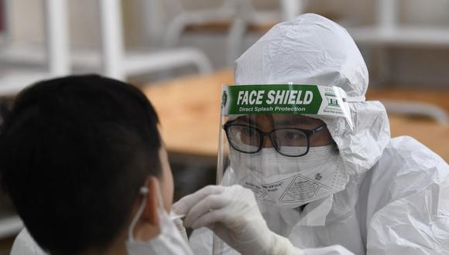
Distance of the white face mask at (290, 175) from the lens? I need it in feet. 5.4
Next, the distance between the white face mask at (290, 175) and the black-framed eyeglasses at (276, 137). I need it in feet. 0.2
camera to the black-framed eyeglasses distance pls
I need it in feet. 5.4
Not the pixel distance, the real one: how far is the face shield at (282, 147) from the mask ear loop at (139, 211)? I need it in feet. 1.1
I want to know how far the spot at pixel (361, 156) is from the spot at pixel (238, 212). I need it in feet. 0.8
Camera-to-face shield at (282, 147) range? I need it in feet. 5.4
